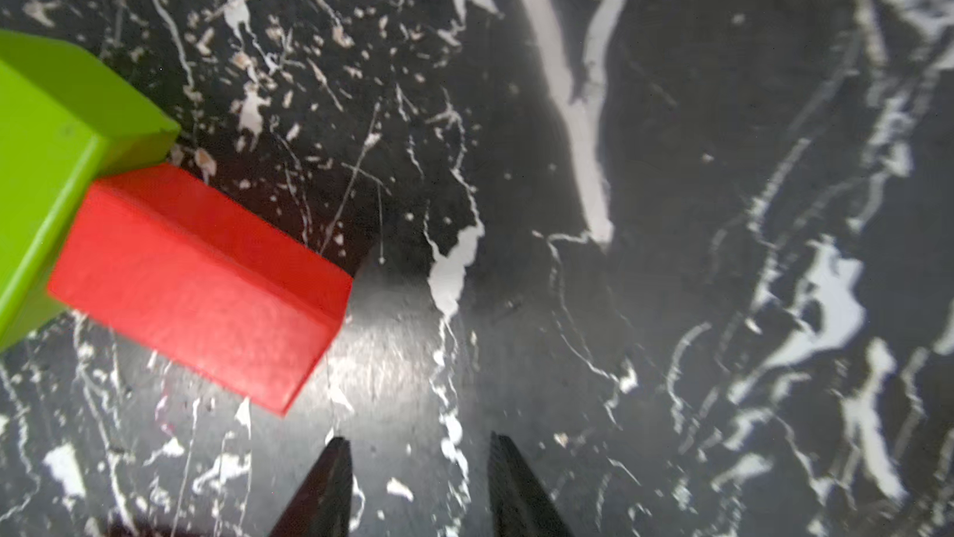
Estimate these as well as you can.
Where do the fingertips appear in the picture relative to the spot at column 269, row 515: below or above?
above
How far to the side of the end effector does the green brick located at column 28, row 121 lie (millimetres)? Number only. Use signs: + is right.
-74
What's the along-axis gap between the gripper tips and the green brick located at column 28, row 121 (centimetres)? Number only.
1
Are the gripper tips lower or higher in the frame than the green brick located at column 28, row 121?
lower
